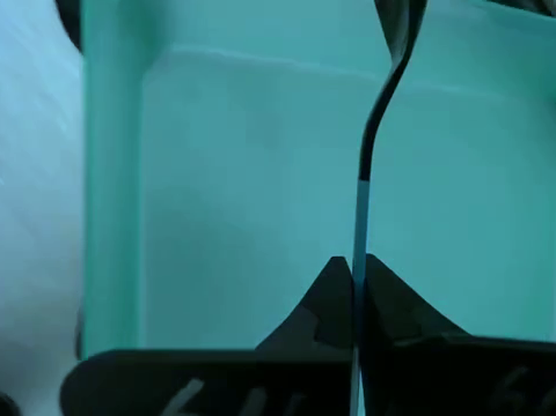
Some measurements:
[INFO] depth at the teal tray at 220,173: 16.7 cm
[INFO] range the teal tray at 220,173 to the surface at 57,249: 7.1 cm
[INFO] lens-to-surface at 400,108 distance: 18.8 cm
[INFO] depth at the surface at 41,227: 15.3 cm
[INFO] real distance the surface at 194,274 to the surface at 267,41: 10.6 cm
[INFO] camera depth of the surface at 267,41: 16.5 cm
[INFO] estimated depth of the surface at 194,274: 16.5 cm
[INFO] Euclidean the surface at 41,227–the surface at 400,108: 17.0 cm
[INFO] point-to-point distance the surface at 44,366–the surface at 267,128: 13.4 cm
